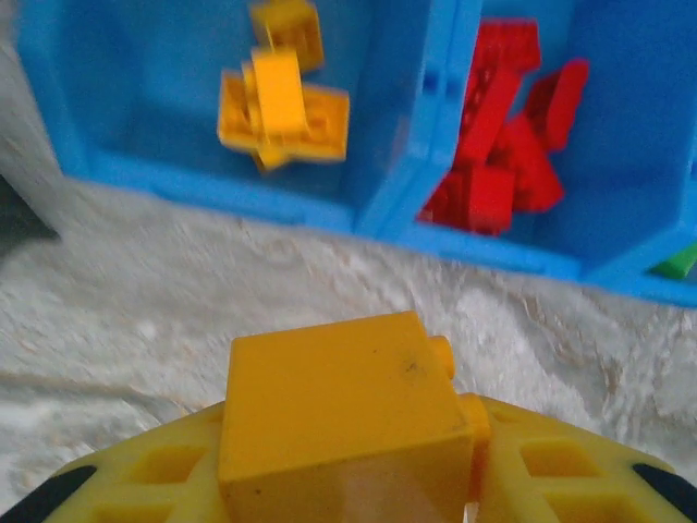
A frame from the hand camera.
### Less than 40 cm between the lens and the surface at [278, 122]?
Yes.

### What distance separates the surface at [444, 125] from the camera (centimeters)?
18.0 cm.

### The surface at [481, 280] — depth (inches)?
12.4 in.

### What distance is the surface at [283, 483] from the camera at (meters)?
0.060 m.

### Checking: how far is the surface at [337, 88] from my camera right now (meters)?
0.278 m.

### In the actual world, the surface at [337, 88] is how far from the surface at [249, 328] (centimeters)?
16.5 cm.

